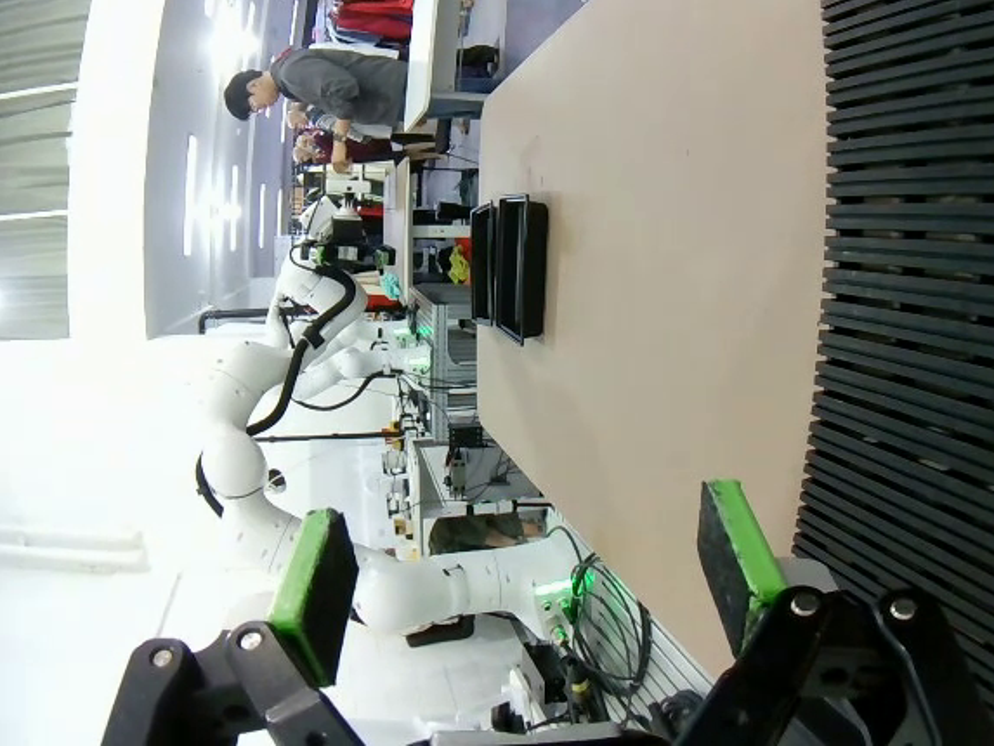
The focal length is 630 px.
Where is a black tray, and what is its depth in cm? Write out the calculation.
Pixel: (523, 217)
Opposite edges: (517, 342), (522, 195)
Size in pixels = sqrt((522 - 517)**2 + (342 - 195)**2) = 147 px
True size ~ 19.5 cm
Distance = focal length * true size / size in pixels = 630 * 19.5 / 147 = 83.6 cm
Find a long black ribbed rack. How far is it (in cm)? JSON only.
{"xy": [954, 484], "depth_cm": 22.0}
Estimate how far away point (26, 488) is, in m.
3.459
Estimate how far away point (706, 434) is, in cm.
44.3
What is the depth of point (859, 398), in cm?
27.6
